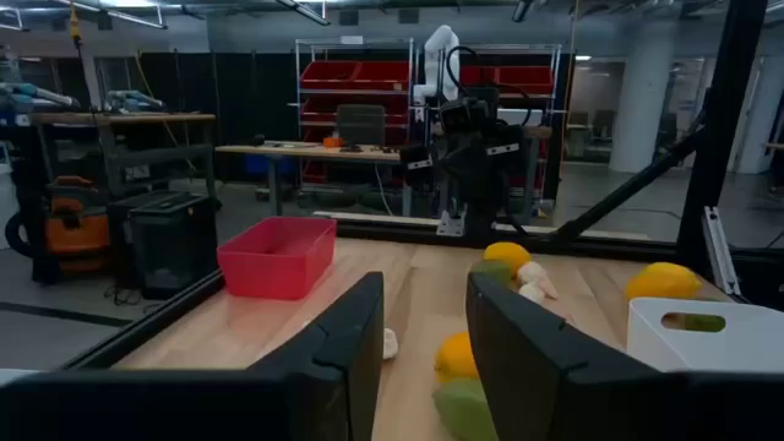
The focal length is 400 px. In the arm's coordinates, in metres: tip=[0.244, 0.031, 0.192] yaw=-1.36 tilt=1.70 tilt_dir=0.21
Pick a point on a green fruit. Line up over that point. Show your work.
Green fruit: pixel (458, 397)
Going straight down, the gripper lands: below the image
Error right in the image: about 0.044 m
Error up in the image: about 0.166 m
Image right, in the arm's axes = (cos(yaw), sin(yaw)) = (cos(-1.36), sin(-1.36)) = (0.209, -0.978)
Image up, in the arm's axes = (-sin(yaw), cos(yaw)) = (0.978, 0.209)
Move = error right * image right + error up * image up = 0.044 * (0.209, -0.978) + 0.166 * (0.978, 0.209) = (0.172, -0.008) m
Target = tip + move = (0.244, 0.031) + (0.172, -0.008) = (0.416, 0.023) m
Length of the move = sqrt(0.172^2 + (-0.008)^2) = 0.172 m
Lined up to begin with (within 0.02 m)? 0.172 >= 0.02, so no
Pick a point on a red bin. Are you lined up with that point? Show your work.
Red bin: pixel (276, 257)
Going straight down, the gripper lands: below the image
Error right in the image: about -0.162 m
Error up in the image: about 0.390 m
Image right, in the arm's axes = (cos(yaw), sin(yaw)) = (cos(-1.36), sin(-1.36)) = (0.209, -0.978)
Image up, in the arm's axes = (-sin(yaw), cos(yaw)) = (0.978, 0.209)
Move = error right * image right + error up * image up = -0.162 * (0.209, -0.978) + 0.390 * (0.978, 0.209) = (0.348, 0.240) m
Target = tip + move = (0.244, 0.031) + (0.348, 0.240) = (0.592, 0.271) m
Length of the move = sqrt(0.348^2 + 0.240^2) = 0.423 m
Lined up (within 0.02 m)? 0.423 >= 0.02, so no
